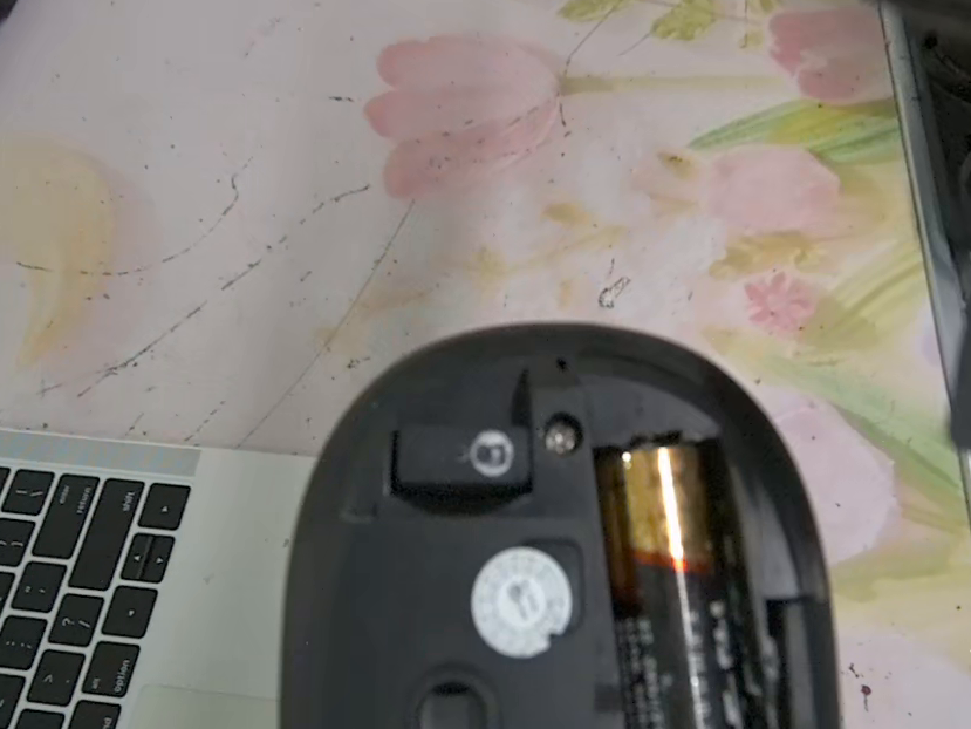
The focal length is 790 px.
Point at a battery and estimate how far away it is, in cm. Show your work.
Location: (696, 700)
Edges: (617, 660), (754, 644)
Apparent size = √((754 - 617)² + (660 - 644)²) = 138 px
True size ≈ 1.5 cm
Distance = focal length × true size / apparent size = 790 × 1.5 / 138 = 8.6 cm
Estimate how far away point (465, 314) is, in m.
0.342
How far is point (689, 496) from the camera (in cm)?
8.9
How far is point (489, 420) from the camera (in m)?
0.091
